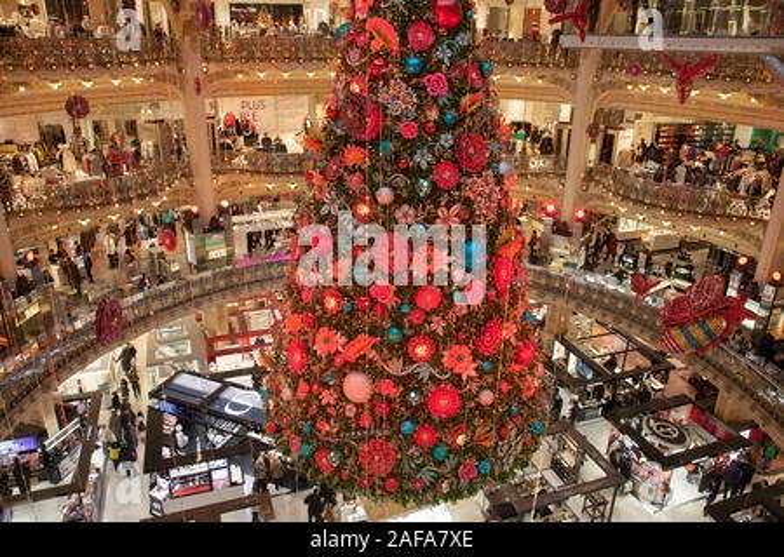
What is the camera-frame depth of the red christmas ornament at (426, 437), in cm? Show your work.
Edges: (412, 436), (437, 436)
Real size across the view ≈ 25.0 cm
Apparent size = 437 - 412 = 25 px
Focal length ≈ 620 px
Distance = focal length × real size / apparent size = 620 × 25.0 / 25 = 620.0 cm
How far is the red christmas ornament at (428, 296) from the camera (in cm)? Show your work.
Edges: (414, 298), (442, 298)
Real size across the view ≈ 26.1 cm
Apparent size = 442 - 414 = 28 px
Distance = focal length × real size / apparent size = 620 × 26.1 / 28 = 577.9 cm
